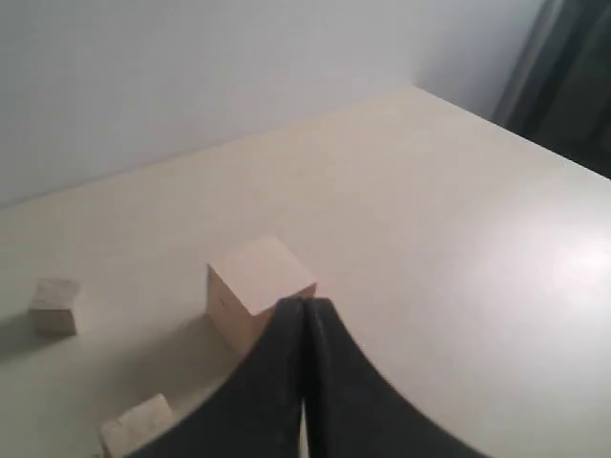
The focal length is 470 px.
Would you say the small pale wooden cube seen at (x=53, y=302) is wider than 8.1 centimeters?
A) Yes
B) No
B
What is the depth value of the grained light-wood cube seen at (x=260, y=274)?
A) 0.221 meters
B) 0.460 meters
B
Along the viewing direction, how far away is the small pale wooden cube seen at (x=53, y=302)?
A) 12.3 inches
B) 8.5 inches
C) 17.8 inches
C
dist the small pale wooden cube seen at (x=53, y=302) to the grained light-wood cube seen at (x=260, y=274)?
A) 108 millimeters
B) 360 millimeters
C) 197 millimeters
C
